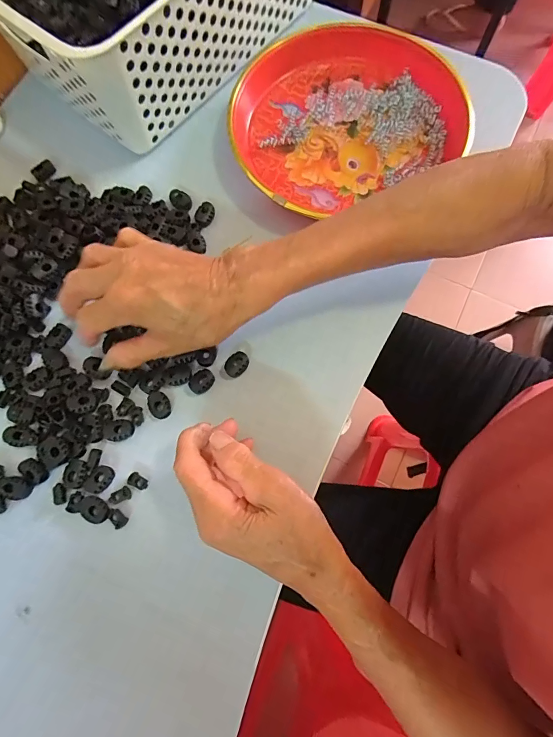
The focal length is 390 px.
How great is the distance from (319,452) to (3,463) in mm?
244

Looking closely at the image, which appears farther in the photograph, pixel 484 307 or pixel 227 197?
pixel 484 307

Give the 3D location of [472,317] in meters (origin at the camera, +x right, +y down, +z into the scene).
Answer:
(0.571, -0.147, 1.136)

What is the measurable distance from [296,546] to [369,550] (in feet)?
0.925

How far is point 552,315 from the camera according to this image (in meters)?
0.768

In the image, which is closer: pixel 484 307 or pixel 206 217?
pixel 206 217

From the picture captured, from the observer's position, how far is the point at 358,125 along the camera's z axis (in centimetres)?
38.3

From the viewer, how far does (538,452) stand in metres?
0.281

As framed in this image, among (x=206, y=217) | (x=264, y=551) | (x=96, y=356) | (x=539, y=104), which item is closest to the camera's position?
(x=264, y=551)

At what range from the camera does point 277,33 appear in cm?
41.2

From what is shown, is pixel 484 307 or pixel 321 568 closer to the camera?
pixel 321 568

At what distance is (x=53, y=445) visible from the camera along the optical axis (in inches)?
11.49

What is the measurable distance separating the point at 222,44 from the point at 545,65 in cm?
136.6

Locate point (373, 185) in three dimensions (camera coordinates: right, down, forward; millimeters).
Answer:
(91, -173, 368)

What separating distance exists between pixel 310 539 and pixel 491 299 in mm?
1078

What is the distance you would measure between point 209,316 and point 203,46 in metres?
0.263

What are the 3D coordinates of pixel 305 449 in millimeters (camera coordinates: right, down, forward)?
(23, 64, 309)

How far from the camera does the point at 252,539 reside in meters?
0.230

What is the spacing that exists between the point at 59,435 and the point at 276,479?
0.178 m

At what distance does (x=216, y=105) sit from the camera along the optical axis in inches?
15.60

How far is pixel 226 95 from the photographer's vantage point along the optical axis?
39.8 centimetres

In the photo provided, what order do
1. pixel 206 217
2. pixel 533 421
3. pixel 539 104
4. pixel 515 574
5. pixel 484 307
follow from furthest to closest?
pixel 539 104 > pixel 484 307 > pixel 206 217 > pixel 533 421 > pixel 515 574

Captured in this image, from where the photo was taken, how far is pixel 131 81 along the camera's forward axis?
0.311 meters
